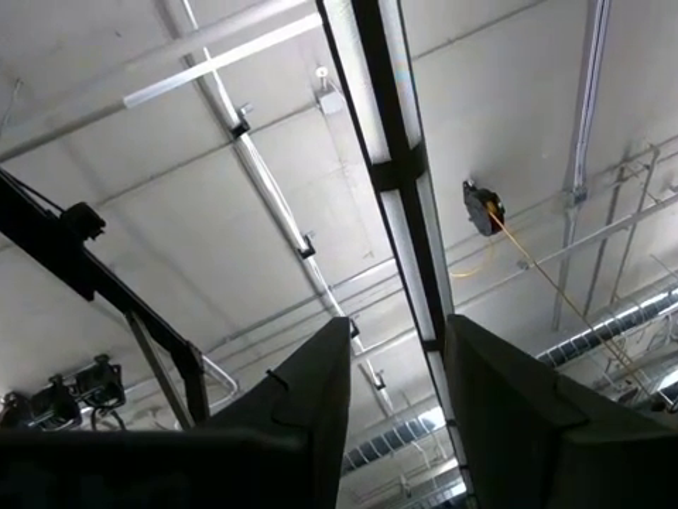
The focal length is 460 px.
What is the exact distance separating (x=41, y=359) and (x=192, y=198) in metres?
1.336

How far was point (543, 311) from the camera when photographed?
381.8 cm

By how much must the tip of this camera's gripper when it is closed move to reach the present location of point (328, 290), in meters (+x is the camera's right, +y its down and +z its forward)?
(-0.079, 0.208, 2.786)

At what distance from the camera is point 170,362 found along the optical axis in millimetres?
1023

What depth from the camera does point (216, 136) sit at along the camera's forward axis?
6.659 feet

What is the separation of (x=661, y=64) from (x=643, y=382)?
3.379 m

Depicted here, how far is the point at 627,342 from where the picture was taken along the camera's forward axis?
441.6 centimetres

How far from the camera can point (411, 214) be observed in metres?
1.606

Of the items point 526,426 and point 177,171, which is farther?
point 177,171

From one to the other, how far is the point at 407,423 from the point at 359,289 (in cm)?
180.7

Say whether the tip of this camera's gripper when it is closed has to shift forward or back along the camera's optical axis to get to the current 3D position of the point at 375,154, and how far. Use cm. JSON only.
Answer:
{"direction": "forward", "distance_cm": 132.3}

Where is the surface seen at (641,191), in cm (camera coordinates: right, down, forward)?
(218.6, -45.3, 322.5)

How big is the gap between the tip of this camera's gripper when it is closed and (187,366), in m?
1.017

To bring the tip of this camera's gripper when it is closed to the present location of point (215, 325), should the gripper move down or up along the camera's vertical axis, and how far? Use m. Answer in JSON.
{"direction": "down", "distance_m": 0.412}

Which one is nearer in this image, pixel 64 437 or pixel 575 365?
pixel 64 437

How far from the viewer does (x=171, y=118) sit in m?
1.921

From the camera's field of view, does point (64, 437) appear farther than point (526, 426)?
No

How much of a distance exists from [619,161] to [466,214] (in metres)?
1.130

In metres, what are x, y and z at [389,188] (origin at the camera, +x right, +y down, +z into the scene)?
(0.168, -0.218, 1.528)

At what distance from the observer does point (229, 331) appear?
112.53 inches

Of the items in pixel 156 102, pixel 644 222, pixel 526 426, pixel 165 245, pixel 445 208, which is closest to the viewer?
pixel 526 426

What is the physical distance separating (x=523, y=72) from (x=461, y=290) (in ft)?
5.085

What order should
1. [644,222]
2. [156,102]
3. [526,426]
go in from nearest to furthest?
[526,426]
[156,102]
[644,222]

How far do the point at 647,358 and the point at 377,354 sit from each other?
125.55 inches

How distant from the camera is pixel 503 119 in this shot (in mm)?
2455

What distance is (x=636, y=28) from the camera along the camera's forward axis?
2346 mm

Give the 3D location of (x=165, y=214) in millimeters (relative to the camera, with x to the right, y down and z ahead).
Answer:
(-821, -190, 2198)
